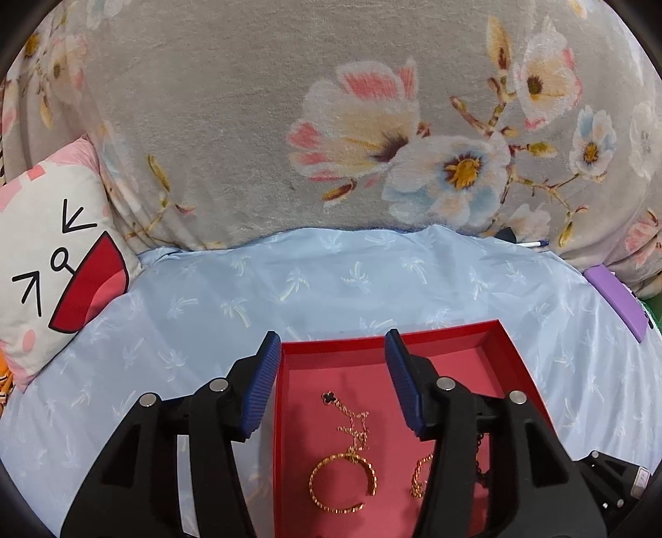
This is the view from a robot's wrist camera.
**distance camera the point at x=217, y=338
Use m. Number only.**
0.27

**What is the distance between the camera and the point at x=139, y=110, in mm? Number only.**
237

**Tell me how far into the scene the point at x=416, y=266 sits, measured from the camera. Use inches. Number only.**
14

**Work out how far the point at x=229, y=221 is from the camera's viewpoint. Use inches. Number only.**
16

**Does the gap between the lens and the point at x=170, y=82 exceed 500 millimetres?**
no

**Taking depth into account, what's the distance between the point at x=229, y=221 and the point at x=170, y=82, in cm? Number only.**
25

